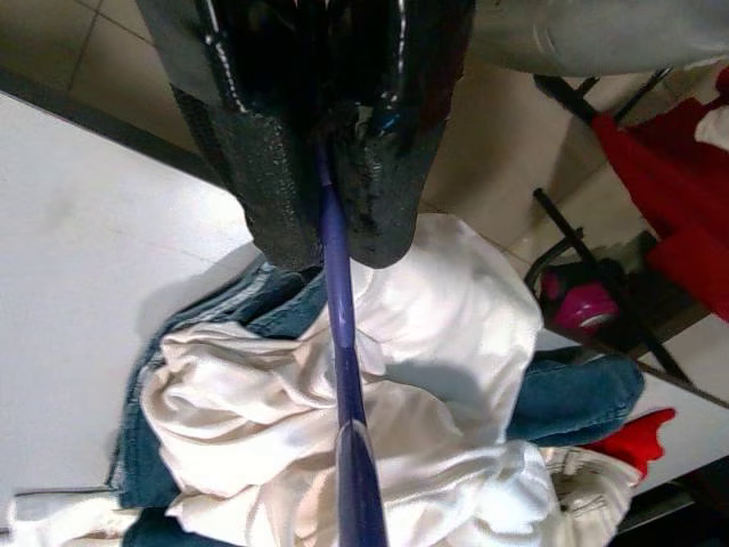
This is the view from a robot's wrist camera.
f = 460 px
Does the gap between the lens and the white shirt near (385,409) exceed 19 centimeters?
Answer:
Yes
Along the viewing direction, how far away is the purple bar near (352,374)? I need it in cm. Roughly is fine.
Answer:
9
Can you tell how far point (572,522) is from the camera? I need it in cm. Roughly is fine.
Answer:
50
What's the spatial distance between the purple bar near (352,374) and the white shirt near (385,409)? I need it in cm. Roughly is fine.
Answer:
17
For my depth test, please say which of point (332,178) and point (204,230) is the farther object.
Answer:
point (204,230)
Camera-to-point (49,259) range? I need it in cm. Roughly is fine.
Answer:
21
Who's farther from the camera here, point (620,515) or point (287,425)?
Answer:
point (620,515)
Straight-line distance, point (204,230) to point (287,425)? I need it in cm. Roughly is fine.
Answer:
10
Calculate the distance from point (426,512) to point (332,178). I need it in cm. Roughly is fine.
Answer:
19
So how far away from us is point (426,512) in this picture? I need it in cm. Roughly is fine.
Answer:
22
